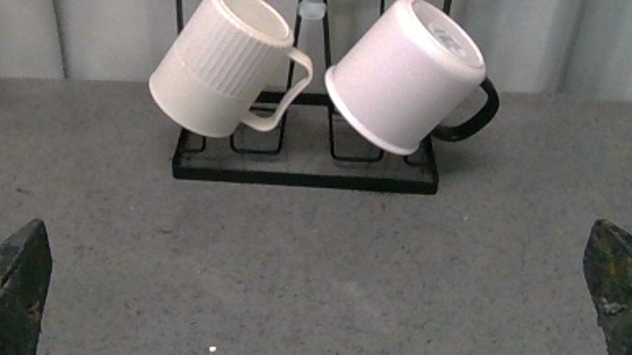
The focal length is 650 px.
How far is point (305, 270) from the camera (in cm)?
46.8
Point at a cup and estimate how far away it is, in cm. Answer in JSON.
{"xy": [234, 43], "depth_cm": 47.7}
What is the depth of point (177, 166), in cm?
56.4
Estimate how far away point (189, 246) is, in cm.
49.0
